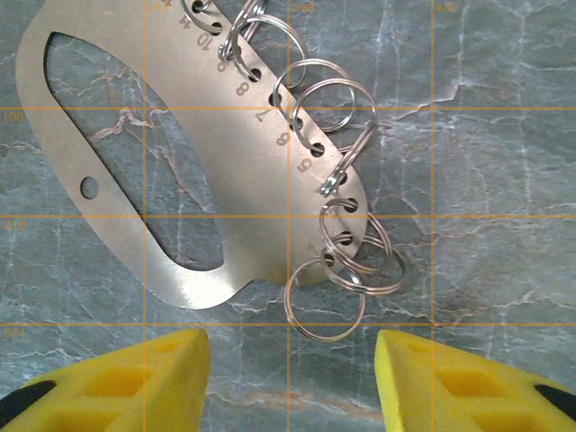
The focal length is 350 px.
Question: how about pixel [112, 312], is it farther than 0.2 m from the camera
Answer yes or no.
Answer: No

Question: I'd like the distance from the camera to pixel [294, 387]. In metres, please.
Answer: 0.109

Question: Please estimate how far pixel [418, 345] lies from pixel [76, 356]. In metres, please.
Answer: 0.122

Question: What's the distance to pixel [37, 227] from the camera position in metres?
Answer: 0.132

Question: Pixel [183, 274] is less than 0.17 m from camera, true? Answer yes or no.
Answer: Yes

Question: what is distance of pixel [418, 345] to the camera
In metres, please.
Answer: 0.080

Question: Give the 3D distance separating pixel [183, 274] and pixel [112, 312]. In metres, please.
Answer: 0.032

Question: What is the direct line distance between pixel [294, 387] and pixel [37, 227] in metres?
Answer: 0.111

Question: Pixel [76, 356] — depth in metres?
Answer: 0.129

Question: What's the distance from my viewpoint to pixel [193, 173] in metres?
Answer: 0.115

